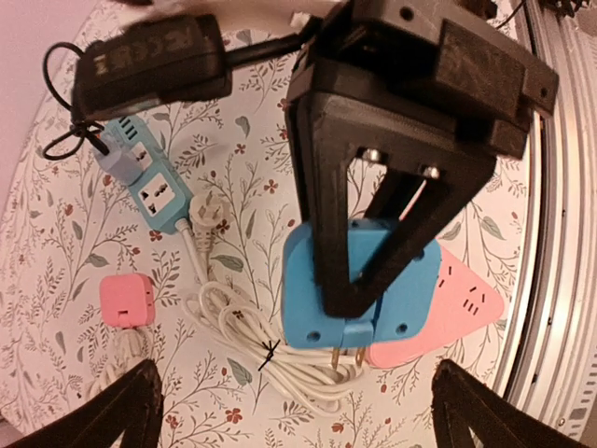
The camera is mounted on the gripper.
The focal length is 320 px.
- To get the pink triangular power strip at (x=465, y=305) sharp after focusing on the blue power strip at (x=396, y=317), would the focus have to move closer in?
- no
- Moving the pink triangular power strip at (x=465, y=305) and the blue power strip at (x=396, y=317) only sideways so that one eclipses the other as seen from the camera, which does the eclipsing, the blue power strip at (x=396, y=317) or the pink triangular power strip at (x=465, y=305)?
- the blue power strip
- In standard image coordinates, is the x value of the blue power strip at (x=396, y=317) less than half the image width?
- no
